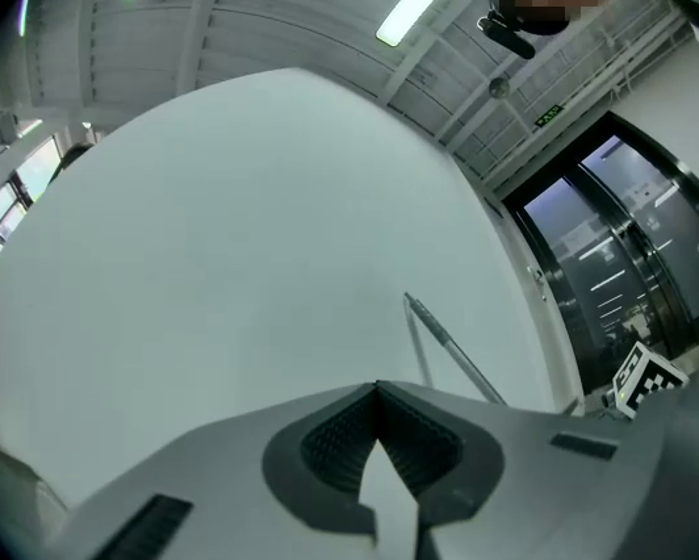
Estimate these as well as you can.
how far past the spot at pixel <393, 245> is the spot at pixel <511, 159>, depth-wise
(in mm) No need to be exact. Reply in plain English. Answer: That's about 1128 millimeters.
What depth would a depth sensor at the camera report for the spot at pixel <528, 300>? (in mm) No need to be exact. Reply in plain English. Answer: I'd say 903 millimeters.
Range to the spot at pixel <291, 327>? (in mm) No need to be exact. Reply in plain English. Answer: Around 263 millimeters.
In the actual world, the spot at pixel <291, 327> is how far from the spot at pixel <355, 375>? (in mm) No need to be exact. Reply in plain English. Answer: My estimate is 111 millimeters.
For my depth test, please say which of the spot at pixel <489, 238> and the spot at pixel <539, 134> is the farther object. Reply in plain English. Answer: The more distant is the spot at pixel <539, 134>.
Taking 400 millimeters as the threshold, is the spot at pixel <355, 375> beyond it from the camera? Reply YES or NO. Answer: NO
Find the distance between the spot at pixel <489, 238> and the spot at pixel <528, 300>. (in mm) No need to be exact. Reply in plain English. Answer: Somewhere around 513 millimeters.
